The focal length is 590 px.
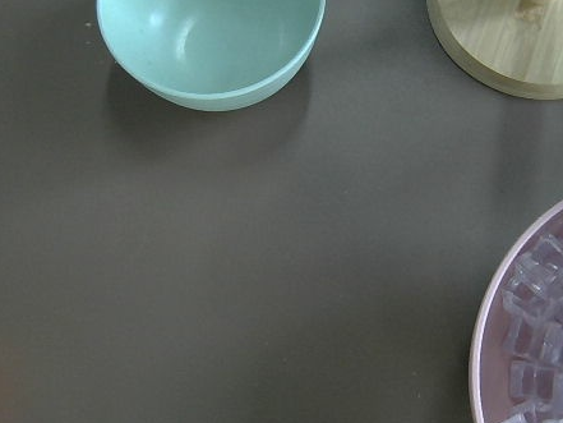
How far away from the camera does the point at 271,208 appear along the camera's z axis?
0.379 metres

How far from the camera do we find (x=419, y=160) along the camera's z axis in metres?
0.380

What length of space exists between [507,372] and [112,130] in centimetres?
29.0

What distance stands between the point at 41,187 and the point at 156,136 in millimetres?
81

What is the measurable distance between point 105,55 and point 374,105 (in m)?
0.187

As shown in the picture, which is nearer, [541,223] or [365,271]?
[541,223]

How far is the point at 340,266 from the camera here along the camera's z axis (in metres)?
0.365

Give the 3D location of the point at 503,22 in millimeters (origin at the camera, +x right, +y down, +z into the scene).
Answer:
(148, -126, 391)

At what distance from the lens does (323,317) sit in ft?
1.171

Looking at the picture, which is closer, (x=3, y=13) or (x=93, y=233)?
(x=93, y=233)

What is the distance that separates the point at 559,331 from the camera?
300 millimetres

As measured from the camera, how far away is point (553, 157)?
374 mm

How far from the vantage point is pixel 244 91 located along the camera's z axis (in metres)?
0.338

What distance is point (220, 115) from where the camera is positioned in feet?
1.313

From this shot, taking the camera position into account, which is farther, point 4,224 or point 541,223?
point 4,224

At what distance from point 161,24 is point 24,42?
101mm

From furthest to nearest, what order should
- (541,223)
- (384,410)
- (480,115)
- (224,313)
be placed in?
(480,115) → (224,313) → (384,410) → (541,223)

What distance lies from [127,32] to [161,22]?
0.112 feet

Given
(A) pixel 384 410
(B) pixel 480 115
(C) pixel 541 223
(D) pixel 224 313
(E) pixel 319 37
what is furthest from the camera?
(E) pixel 319 37

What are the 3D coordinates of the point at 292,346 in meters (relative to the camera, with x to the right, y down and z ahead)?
(0.007, 0.082, 0.353)

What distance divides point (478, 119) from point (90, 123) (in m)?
0.257

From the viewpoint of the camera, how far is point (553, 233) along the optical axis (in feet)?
0.945

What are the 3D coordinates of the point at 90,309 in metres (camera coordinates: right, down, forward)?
(-0.118, 0.061, 0.370)
